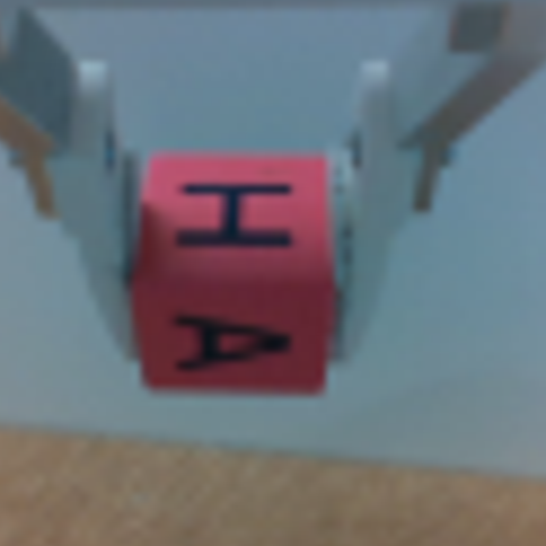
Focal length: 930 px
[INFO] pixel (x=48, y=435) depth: 431 millimeters.
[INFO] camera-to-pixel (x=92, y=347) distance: 427 millimeters.
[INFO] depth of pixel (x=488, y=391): 436 millimeters.
